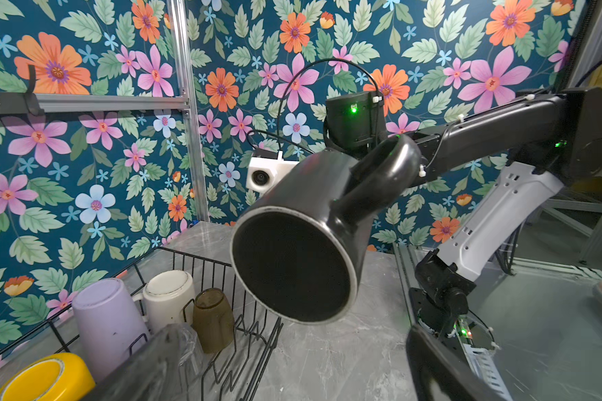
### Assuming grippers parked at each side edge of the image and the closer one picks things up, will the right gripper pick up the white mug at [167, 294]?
no

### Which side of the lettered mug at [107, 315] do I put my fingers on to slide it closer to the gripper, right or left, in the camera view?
left

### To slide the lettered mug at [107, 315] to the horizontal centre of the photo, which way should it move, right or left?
right

